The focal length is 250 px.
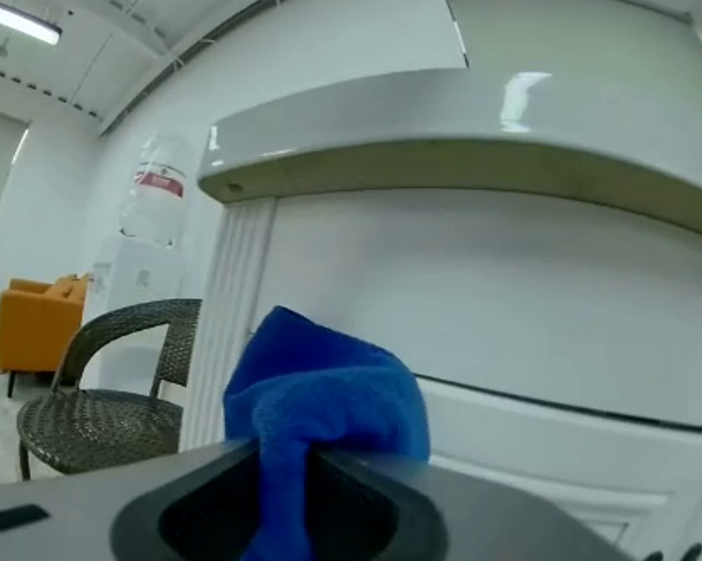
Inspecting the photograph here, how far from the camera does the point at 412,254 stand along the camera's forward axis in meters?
0.129

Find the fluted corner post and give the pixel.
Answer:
(225, 296)

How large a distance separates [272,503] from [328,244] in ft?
0.430

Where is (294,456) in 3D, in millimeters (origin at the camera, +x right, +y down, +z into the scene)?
(-19, 67, 82)

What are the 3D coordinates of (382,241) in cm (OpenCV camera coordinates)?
(1.6, -2.1, 13.6)

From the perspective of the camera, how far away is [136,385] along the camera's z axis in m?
0.636

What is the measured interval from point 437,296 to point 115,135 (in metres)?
3.896

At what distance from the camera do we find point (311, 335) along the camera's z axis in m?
0.122

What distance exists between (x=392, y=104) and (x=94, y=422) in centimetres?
64.9

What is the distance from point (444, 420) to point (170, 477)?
0.113 meters

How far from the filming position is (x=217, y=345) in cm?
15.4

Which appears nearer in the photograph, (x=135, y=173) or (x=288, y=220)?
(x=288, y=220)

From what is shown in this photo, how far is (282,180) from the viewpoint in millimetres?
144

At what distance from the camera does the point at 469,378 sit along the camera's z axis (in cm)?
10.9

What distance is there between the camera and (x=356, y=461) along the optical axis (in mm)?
76

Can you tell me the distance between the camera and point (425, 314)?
0.398ft

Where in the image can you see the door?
[637, 481]

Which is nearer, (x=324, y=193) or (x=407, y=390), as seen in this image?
(x=407, y=390)

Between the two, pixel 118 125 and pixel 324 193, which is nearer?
pixel 324 193
